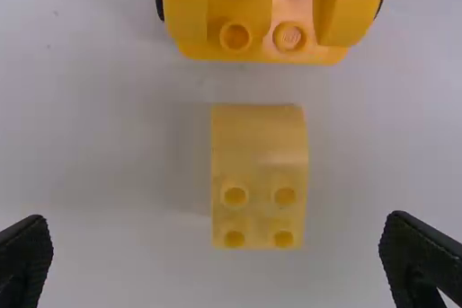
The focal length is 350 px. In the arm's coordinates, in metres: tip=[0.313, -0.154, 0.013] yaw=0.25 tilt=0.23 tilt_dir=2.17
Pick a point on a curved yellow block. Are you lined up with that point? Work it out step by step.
Curved yellow block: pixel (261, 174)
Going straight down, the gripper lands at: (221, 198)
Offset right in the picture ~ 0.012 m
Offset up in the picture ~ 0.008 m
Picture right, in the arm's axes = (cos(yaw), sin(yaw)) = (cos(0.25), sin(0.25)) = (0.969, 0.247)
Picture up, in the arm's axes = (-sin(yaw), cos(yaw)) = (-0.247, 0.969)
Move = offset right * picture right + offset up * picture up = 0.012 * (0.969, 0.247) + 0.008 * (-0.247, 0.969) = (0.010, 0.011) m
Goal = tip + move = (0.313, -0.154) + (0.010, 0.011) = (0.323, -0.143) m
Distance to move = sqrt(0.010**2 + 0.011**2) = 0.015 m
Lined up (within 0.02 m)? 0.015 < 0.02, so yes
